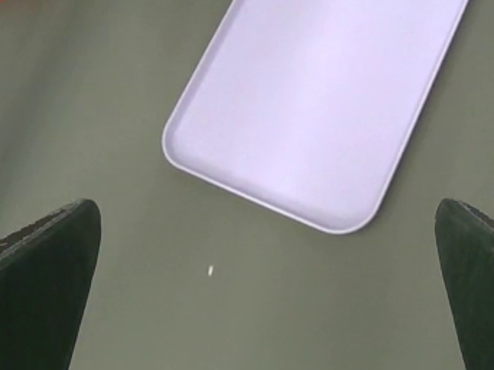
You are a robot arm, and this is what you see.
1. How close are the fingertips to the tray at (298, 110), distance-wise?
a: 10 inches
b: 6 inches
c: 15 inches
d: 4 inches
c
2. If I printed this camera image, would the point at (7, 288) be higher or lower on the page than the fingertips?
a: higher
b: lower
b
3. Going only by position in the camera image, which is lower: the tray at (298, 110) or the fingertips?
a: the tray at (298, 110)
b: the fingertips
b
